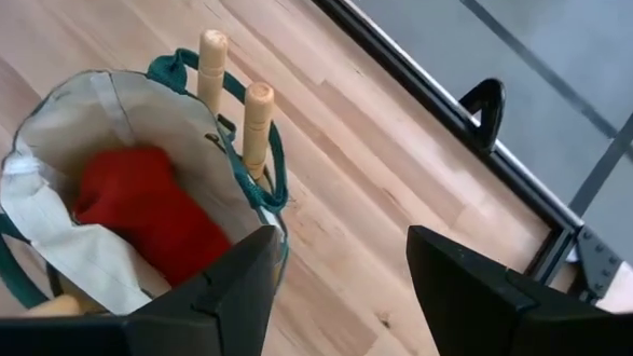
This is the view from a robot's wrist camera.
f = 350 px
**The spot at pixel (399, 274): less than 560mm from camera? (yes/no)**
Yes.

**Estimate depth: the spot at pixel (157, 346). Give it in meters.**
0.039m.

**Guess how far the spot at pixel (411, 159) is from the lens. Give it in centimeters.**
42.2cm.

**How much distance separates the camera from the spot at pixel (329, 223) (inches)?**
15.0in.

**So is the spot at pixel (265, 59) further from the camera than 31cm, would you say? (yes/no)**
Yes.

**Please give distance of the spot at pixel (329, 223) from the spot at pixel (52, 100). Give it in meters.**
0.262m.

